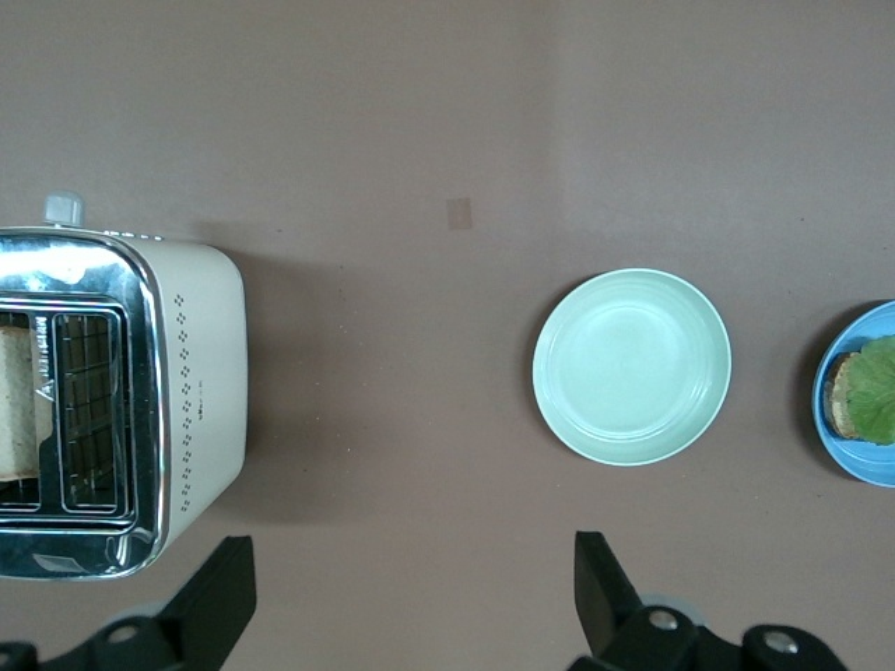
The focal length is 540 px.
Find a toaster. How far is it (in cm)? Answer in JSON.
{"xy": [126, 362], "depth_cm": 36.3}
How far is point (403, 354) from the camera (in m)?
0.55
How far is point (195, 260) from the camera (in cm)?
44.5
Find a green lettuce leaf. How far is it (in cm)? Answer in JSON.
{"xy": [871, 373], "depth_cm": 53.6}
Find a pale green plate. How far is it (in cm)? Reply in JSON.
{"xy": [632, 352], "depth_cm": 55.0}
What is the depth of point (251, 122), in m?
0.52
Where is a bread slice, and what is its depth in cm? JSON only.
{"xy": [836, 415], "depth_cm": 55.3}
